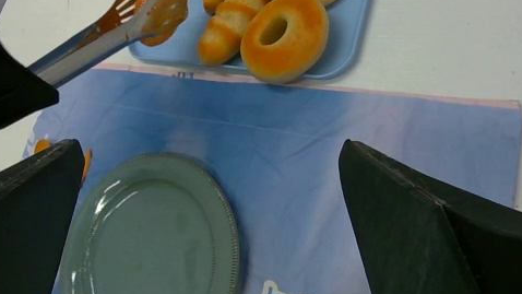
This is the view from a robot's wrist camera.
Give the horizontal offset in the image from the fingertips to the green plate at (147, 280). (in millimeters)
Maybe 61 millimeters to the left.
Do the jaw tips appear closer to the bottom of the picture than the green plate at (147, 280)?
No.
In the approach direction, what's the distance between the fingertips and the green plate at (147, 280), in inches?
Still 2.2 inches.
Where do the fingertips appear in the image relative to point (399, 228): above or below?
In the image, the fingertips are above point (399, 228).
